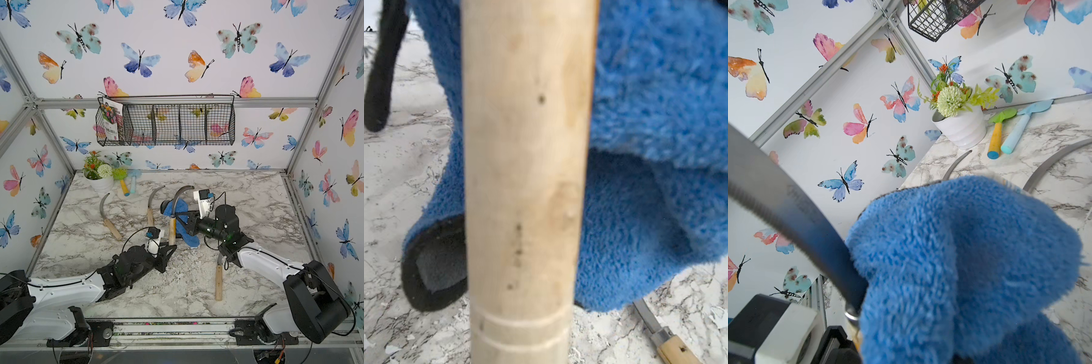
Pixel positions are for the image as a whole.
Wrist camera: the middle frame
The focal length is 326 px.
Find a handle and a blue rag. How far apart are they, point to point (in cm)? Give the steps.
Handle: at (525, 160), depth ~ 5.1 cm
Blue rag: at (689, 136), depth ~ 6.2 cm
Difference in the image plane ~ 3.2 cm
Depth difference = 6.2 - 5.1 = 1.1 cm
Straight-line distance = sqrt(difference in the image plane**2 + depth difference**2) = sqrt(3.2**2 + 1.1**2) = 3.4 cm
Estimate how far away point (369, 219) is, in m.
0.277
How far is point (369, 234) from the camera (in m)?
0.267
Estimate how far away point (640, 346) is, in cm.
26.5
